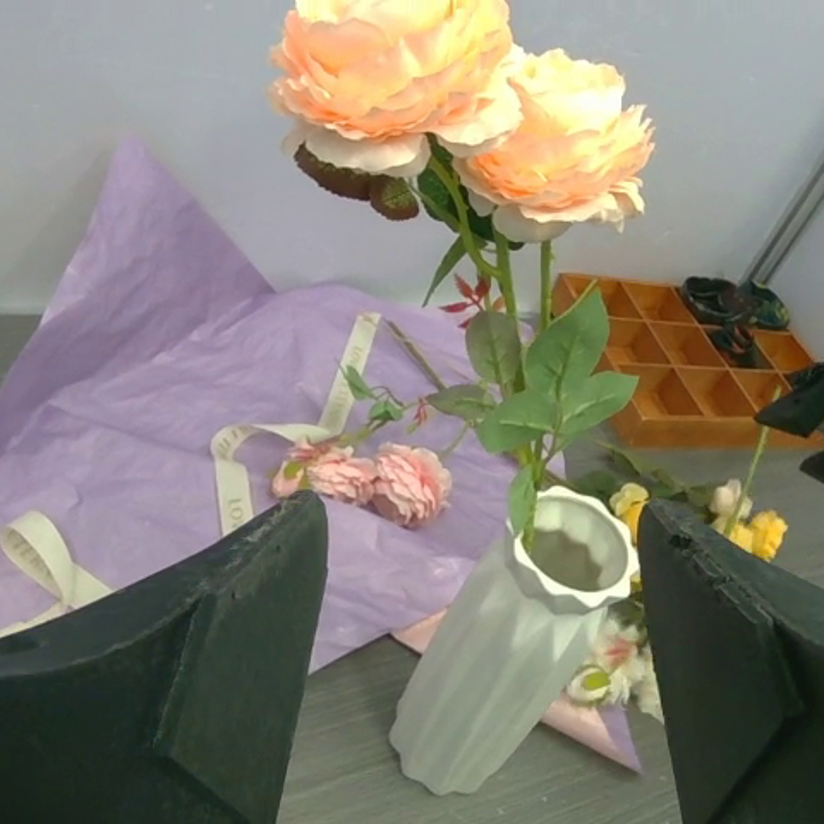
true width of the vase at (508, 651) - 75 millimetres.
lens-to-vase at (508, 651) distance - 377 millimetres.
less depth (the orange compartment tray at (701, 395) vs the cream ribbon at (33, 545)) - The cream ribbon.
